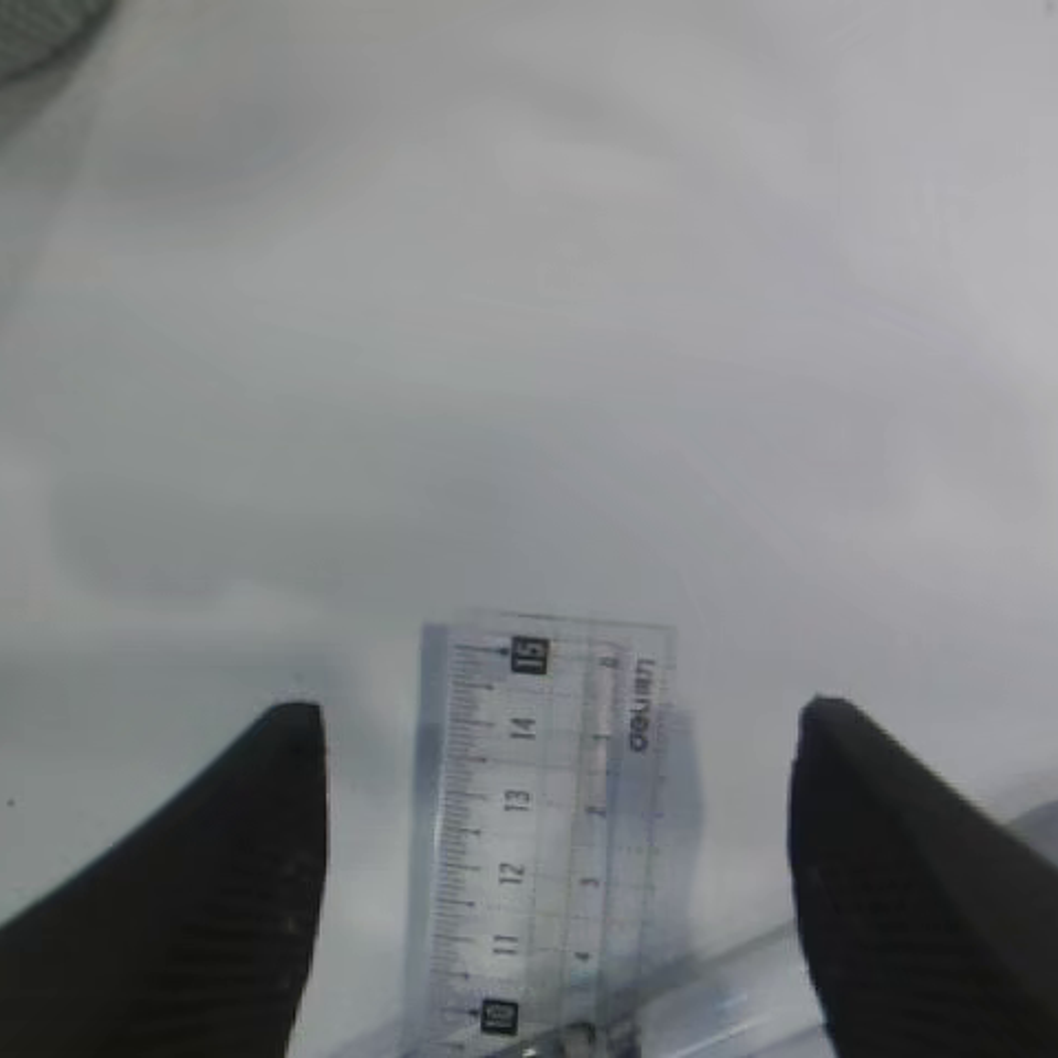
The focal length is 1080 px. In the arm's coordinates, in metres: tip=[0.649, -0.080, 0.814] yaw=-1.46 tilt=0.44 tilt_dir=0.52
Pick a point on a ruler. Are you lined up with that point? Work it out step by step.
Ruler: at (547, 706)
Spot straight below the gripper: (604, 716)
Gap right in the image ~ -0.008 m
Gap up in the image ~ 0.001 m
Image right, in the arm's axes = (cos(yaw), sin(yaw)) = (cos(-1.46), sin(-1.46)) = (0.111, -0.994)
Image up, in the arm's axes = (-sin(yaw), cos(yaw)) = (0.994, 0.111)
Move = gap right * image right + gap up * image up = -0.008 * (0.111, -0.994) + 0.001 * (0.994, 0.111) = (0.000, 0.008) m
Goal = tip + move = (0.649, -0.080) + (0.000, 0.008) = (0.649, -0.072) m
Distance to move = sqrt(0.000**2 + 0.008**2) = 0.008 m
Lined up (within 0.02 m)? 0.008 < 0.02, so yes
